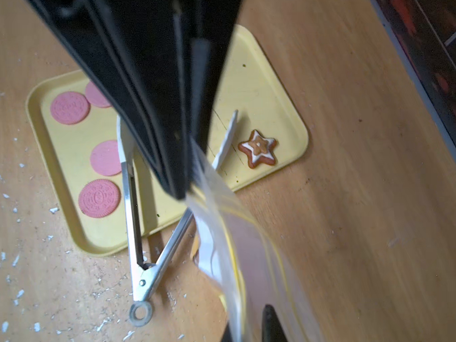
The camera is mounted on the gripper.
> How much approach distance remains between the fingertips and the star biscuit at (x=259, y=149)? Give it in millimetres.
220mm
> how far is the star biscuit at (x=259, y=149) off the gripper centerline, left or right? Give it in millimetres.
13mm right
